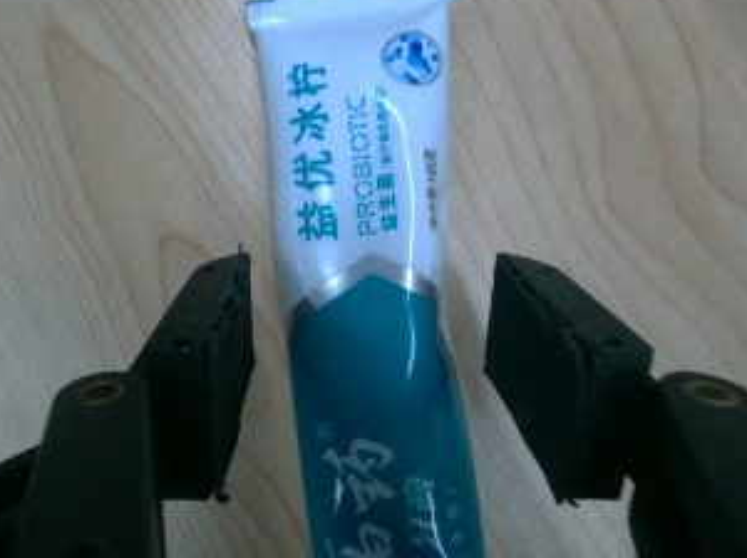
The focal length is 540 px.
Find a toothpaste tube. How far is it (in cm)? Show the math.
Position in the image: (351, 43)
Edges: (278, 272), (441, 263)
Apparent span = sqrt((441 - 278)^2 + (272 - 263)^2) = 163 px
Actual span ≈ 3.2 cm
Depth = focal length * actual span / apparent span = 540 * 3.2 / 163 = 10.6 cm
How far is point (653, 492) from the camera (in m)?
0.064
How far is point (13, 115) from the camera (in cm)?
12.3
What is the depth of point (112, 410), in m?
0.063
